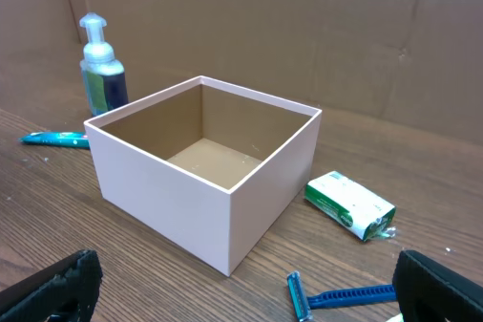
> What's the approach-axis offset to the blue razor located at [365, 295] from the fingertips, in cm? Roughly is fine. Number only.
12
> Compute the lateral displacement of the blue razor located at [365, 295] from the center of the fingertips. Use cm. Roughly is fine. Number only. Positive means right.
11
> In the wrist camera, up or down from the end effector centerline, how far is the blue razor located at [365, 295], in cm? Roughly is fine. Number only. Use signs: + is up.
-15
